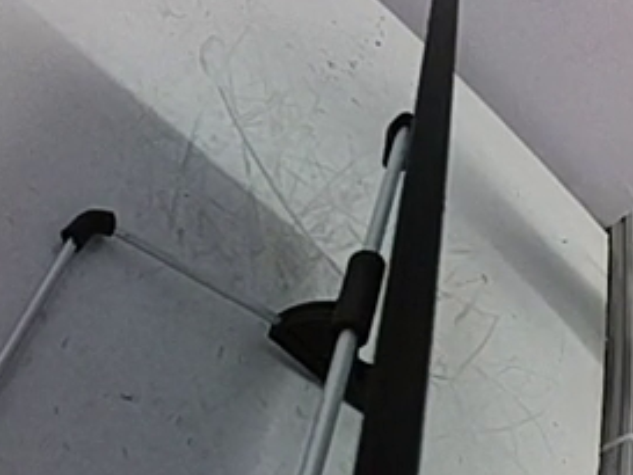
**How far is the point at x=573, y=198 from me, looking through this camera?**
74.2 cm

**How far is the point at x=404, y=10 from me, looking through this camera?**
69.6 cm

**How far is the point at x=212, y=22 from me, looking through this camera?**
48.3 cm

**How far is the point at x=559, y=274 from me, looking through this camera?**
59.2 cm

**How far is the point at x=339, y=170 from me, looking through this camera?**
47.6 cm

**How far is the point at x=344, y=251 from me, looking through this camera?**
43.2 cm

